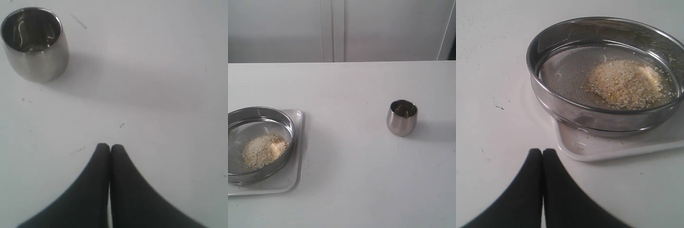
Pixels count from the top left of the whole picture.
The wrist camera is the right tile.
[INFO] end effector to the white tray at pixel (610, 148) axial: 5.2 inches
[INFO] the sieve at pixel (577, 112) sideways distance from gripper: 1.6 inches right
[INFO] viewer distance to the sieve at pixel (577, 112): 9.8 inches
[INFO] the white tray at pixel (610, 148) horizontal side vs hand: Right
